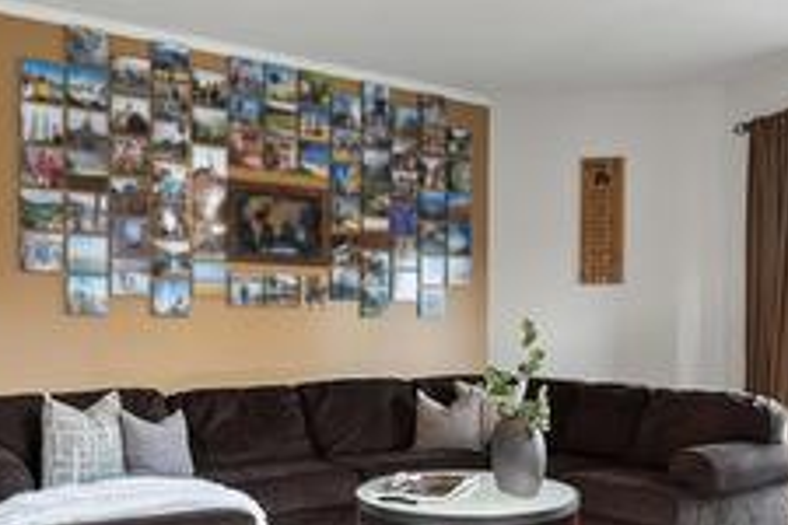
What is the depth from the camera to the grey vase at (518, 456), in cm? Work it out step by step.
Edge pixels: (518, 416), (518, 497)
Actual span across the view ≈ 33.1 cm
Span in the image = 497 − 416 = 81 px
Focal length ≈ 840 px
Depth = focal length × actual span / span in the image = 840 × 33.1 / 81 = 343.3 cm
